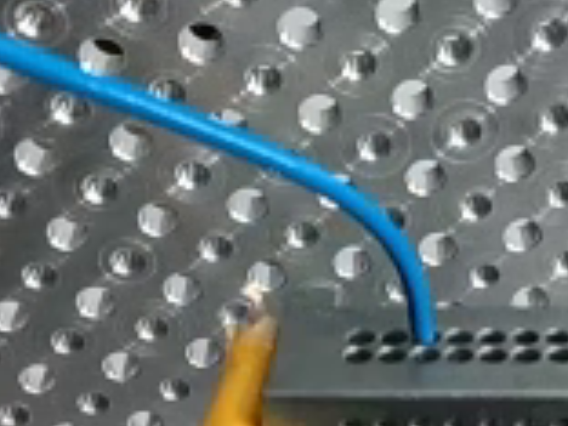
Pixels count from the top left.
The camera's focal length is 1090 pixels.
| the surface at (45, 285) depth from viewpoint | 0.262m |
| how much farther the surface at (227, 92) is than the surface at (427, 340) | 0.112m |
| the grey connector block at (464, 395) depth estimate | 0.112m |
